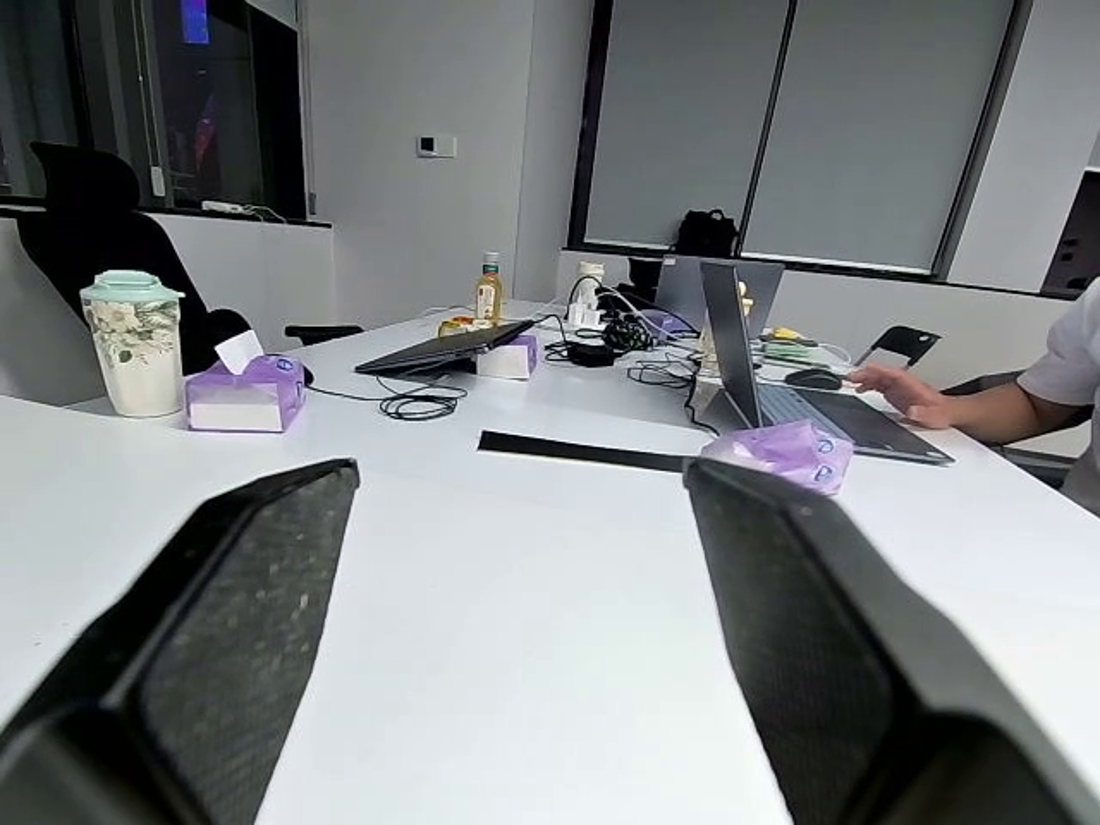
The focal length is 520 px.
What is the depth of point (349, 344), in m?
1.04
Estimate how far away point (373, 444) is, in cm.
58.7
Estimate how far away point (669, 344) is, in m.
1.35
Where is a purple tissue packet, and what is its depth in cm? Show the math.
Location: (796, 451)
Edges: (736, 433), (846, 467)
Size in the image = sqrt((846 - 736)^2 + (467 - 433)^2) = 115 px
True size ≈ 12.1 cm
Distance from the camera = focal length * true size / size in the image = 520 * 12.1 / 115 = 54.7 cm
